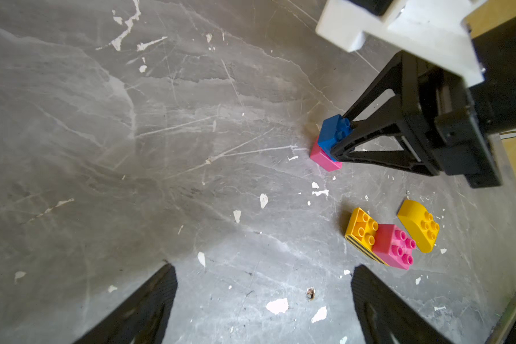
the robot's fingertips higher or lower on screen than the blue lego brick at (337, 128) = lower
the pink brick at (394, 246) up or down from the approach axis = down
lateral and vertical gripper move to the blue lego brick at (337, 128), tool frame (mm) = right by 73, up by 35
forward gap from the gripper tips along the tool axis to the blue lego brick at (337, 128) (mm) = 119
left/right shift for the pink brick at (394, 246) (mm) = right by 134
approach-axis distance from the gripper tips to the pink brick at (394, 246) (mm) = 76
